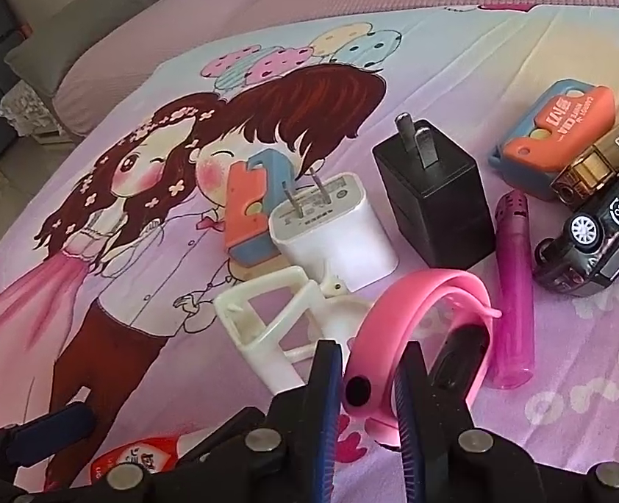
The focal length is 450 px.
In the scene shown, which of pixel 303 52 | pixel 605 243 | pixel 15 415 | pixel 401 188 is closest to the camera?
pixel 605 243

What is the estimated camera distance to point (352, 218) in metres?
0.17

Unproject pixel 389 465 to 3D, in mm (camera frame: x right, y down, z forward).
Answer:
(26, 73, 141)

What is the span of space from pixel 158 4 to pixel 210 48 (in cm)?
80.6

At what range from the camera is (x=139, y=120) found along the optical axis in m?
0.42

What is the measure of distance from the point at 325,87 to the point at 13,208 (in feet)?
9.84

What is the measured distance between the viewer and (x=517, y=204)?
173mm

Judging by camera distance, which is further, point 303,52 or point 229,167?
point 303,52

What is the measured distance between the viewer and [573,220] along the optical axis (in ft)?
0.44

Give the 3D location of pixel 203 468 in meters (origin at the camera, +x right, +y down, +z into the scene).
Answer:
(-0.020, 0.038, 0.072)

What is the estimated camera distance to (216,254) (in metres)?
0.26

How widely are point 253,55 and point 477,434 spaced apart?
421 millimetres

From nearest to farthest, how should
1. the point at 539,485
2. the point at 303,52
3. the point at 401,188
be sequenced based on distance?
the point at 539,485 < the point at 401,188 < the point at 303,52

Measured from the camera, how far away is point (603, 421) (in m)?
0.12

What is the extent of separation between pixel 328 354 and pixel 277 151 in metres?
0.18

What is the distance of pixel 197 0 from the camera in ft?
2.85

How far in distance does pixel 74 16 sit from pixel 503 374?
4.980ft

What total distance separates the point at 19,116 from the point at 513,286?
9.816 ft

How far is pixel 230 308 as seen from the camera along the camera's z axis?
0.15m

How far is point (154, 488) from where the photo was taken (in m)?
0.07

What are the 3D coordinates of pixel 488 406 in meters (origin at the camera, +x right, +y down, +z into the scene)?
(0.060, 0.054, 0.140)

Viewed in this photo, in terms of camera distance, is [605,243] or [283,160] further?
[283,160]

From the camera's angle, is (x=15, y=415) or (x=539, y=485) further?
(x=15, y=415)
